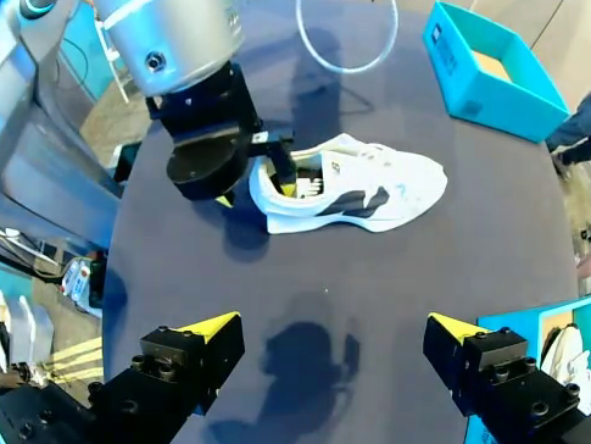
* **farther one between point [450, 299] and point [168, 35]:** Point [450, 299].
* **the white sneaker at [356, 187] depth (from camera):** 11.7 inches.
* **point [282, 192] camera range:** 12.7 inches.
